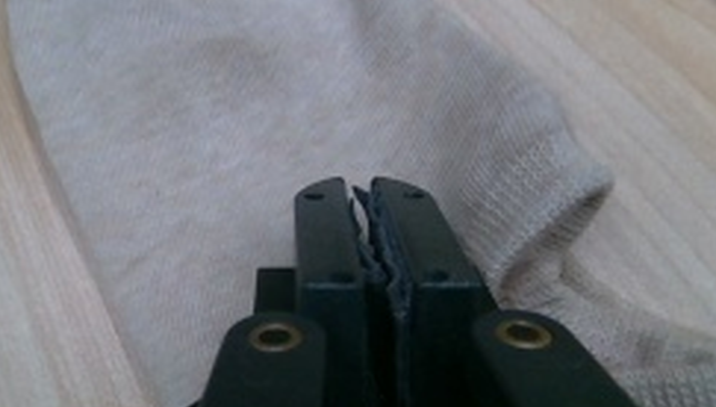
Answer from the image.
Q: Who's farther from the camera here, the point at [83, 402] or the point at [95, 33]?
A: the point at [95, 33]
Q: Camera-wise, the point at [39, 216] or the point at [390, 402], which is closer?
A: the point at [390, 402]
Q: Of the point at [437, 281] and the point at [302, 81], which one is farther from the camera?
A: the point at [302, 81]
Q: What's the z-distance of the point at [293, 125] from the camera? In cm, please.
A: 11.8 cm
Q: Between the point at [39, 216] and the point at [83, 402], how far is it? In cm, please.
A: 3.7 cm
